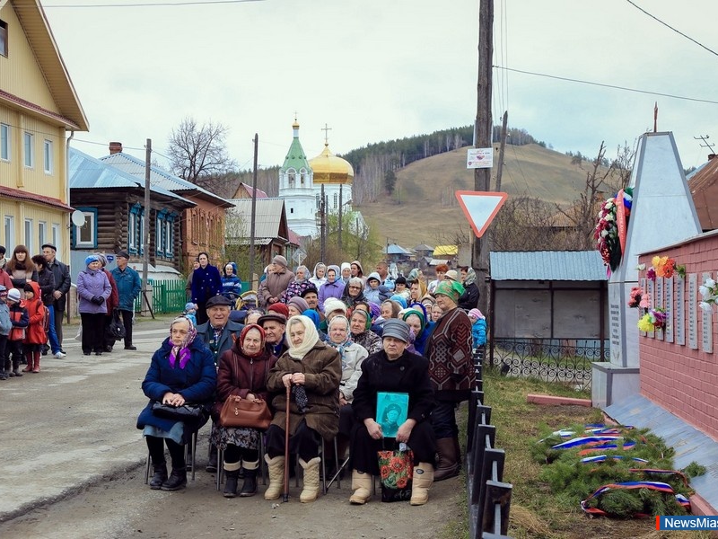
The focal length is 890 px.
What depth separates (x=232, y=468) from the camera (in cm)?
775

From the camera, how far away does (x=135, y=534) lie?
646 centimetres

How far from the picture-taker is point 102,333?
16872 millimetres

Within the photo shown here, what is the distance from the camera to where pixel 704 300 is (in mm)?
7579

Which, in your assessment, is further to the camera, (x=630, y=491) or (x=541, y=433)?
(x=541, y=433)

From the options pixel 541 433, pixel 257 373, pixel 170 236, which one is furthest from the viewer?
pixel 170 236

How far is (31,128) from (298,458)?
23642 mm

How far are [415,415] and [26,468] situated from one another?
3.56 meters

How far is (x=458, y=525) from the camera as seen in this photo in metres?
6.61

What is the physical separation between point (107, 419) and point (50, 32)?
67.6ft

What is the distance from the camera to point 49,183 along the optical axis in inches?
1171

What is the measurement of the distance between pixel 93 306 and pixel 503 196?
809 centimetres

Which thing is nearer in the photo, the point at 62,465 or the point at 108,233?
the point at 62,465

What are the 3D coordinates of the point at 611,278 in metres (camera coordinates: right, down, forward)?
(3.53, 0.12, 12.52)

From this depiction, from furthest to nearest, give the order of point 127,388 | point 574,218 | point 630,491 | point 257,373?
point 574,218 → point 127,388 → point 257,373 → point 630,491

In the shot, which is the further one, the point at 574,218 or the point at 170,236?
the point at 170,236

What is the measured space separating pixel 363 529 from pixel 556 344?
12.1 m

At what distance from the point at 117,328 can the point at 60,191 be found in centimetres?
1481

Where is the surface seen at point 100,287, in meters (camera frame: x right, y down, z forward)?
(-4.65, 0.33, 15.97)

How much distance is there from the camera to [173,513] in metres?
7.09

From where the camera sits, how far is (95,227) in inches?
1490

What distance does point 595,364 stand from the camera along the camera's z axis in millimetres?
12363

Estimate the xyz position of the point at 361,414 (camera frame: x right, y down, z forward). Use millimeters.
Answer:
(19, 1252, 7689)
